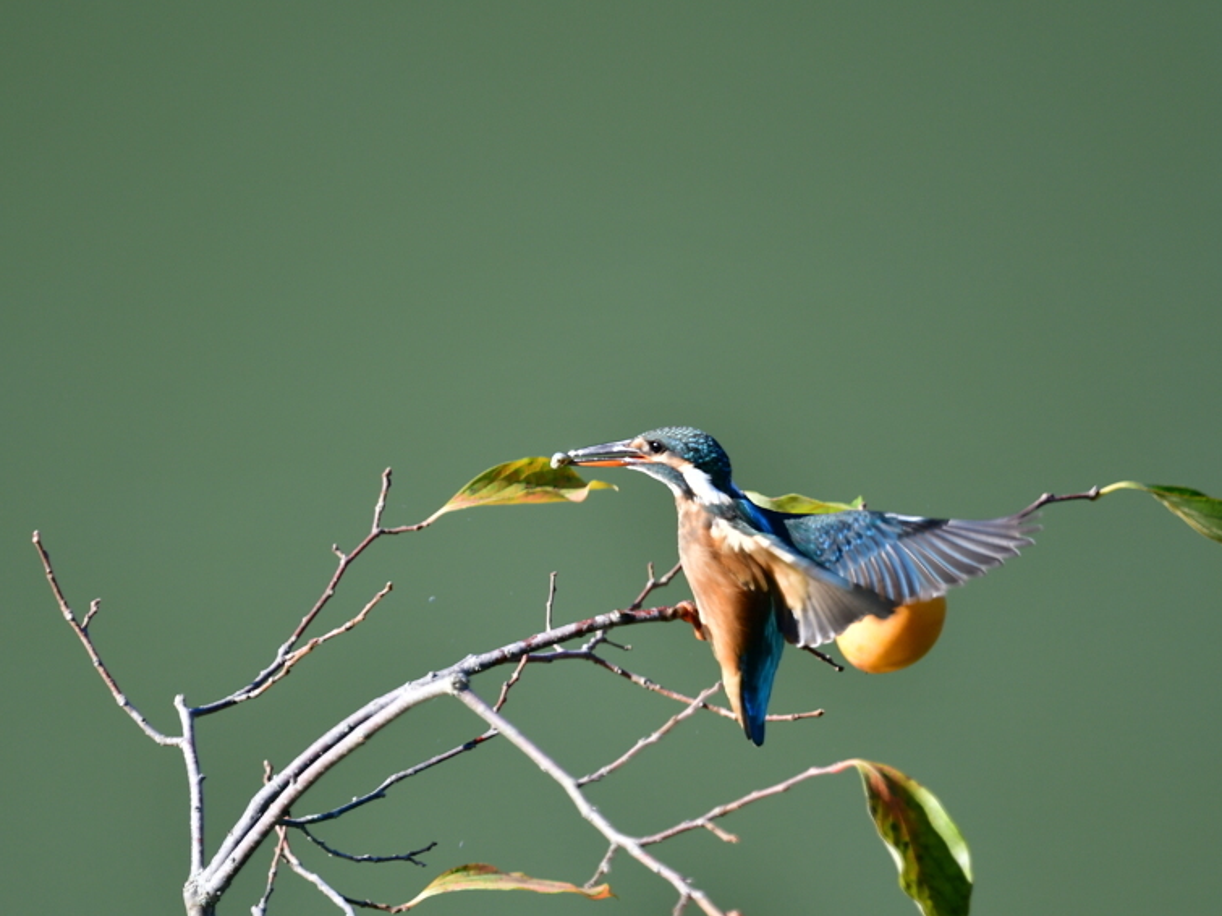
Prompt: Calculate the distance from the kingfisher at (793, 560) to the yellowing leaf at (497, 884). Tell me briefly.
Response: distance from the kingfisher at (793, 560) to the yellowing leaf at (497, 884) is roughly 0.145 m

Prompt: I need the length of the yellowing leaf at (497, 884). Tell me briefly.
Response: The physical length of the yellowing leaf at (497, 884) comes to roughly 0.073 m.

